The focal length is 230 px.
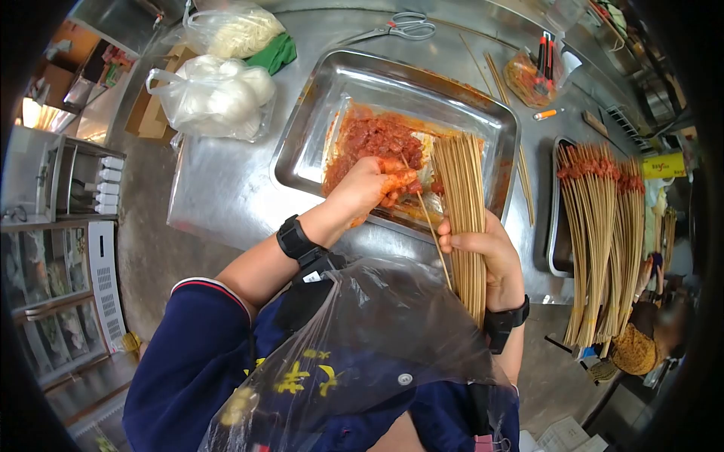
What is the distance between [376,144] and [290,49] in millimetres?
305

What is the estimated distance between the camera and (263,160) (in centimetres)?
40.3

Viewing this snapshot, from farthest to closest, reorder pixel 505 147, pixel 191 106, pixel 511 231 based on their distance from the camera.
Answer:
1. pixel 511 231
2. pixel 505 147
3. pixel 191 106

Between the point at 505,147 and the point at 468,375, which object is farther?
the point at 505,147

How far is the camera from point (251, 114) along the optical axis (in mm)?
326

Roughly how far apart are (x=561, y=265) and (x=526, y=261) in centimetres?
8.3

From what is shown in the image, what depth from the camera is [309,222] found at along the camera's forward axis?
0.262m

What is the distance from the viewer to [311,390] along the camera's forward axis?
0.128 m

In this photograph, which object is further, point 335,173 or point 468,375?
point 335,173

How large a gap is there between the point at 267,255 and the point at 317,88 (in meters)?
0.301

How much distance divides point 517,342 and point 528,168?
327 mm

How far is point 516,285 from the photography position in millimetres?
233

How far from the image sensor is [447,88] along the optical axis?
1.144 ft

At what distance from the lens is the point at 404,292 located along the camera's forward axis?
0.749 ft

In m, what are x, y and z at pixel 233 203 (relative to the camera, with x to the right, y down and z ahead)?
(-0.228, -0.038, 0.399)

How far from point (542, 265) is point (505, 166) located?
22.6cm

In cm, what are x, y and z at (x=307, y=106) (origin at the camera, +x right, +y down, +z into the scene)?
(-8.1, -20.3, 36.0)

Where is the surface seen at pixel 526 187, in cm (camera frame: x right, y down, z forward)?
(34.2, -7.2, 36.4)

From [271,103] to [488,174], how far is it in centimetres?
41.6

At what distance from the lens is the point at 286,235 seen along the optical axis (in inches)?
10.23

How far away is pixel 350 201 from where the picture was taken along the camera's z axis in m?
0.255

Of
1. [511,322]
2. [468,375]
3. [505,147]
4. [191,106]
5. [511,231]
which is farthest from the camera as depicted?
[511,231]
